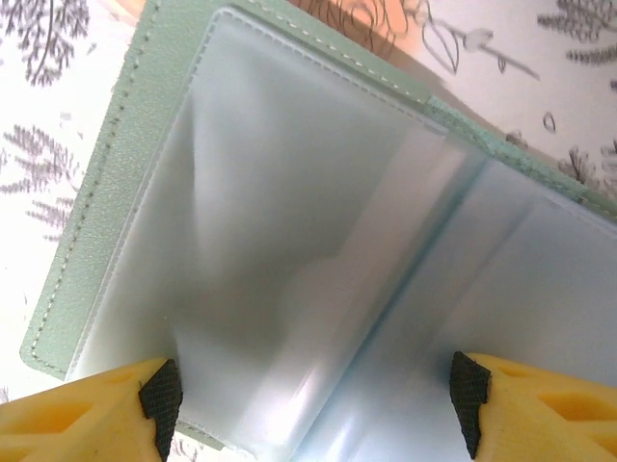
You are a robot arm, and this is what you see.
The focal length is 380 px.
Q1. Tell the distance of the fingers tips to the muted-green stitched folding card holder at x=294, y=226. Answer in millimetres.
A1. 37 millimetres

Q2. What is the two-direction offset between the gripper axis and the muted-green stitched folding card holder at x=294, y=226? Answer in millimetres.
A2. left 5 millimetres, up 34 millimetres

